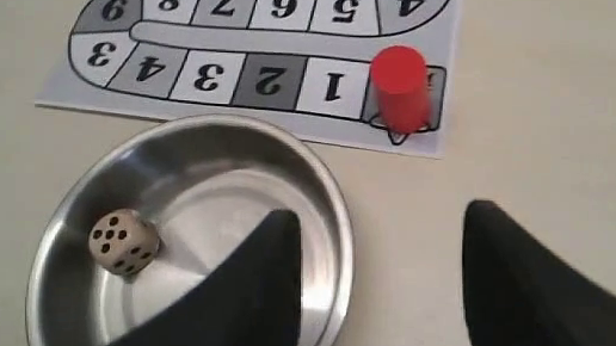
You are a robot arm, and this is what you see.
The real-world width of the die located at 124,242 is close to 0.039 metres.
